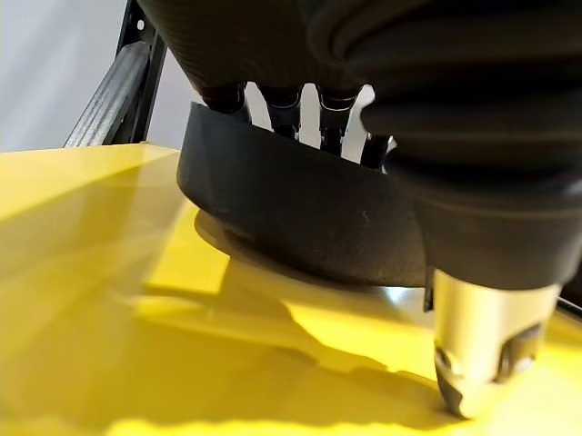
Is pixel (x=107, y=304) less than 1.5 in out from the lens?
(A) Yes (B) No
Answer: (B)
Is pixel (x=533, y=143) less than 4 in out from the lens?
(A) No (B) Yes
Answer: (B)
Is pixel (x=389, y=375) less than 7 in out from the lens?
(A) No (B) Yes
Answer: (B)
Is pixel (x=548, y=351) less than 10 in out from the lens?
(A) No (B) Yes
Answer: (B)
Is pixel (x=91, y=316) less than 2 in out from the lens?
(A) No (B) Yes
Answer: (A)
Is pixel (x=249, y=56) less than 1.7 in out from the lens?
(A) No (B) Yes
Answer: (A)
